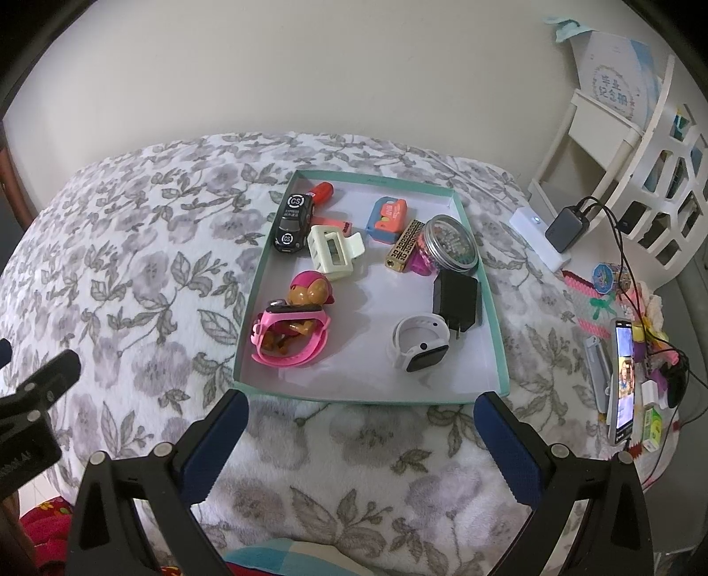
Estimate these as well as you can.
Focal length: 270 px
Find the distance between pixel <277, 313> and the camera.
~19.8 cm
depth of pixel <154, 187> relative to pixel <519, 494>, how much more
~28.5 cm
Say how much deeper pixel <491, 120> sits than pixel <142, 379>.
~22.1 cm
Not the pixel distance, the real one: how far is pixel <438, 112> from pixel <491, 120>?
~11.8 cm
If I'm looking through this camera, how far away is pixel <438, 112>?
~42.8 cm
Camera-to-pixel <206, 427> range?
~6.8 cm
